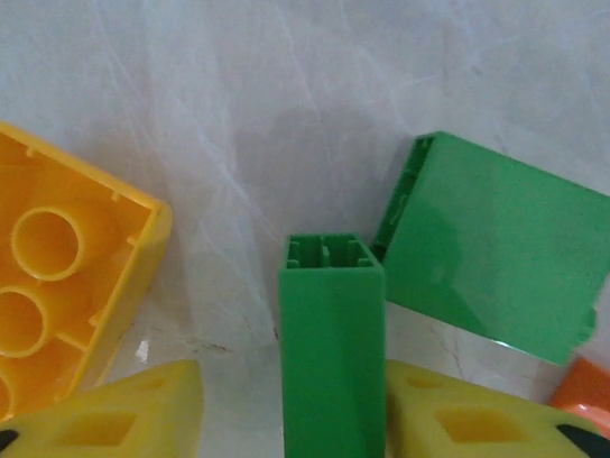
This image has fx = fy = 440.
Slicing the image top to bottom at a point between the orange lego @ (52, 252) and the green lego @ (330, 274), would the orange lego @ (52, 252) be in the right or left half?
[1] left
[2] right
1
A stop to keep the orange lego @ (52, 252) from being dragged toward the gripper should go on which side of the orange lego @ (52, 252), right or left, in the camera's view?
[1] right
[2] left
1
